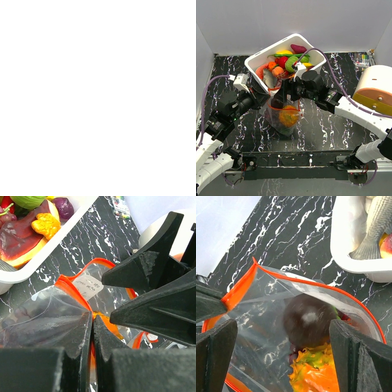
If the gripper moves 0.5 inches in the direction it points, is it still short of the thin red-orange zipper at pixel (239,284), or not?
yes
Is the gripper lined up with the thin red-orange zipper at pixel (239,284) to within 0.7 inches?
no
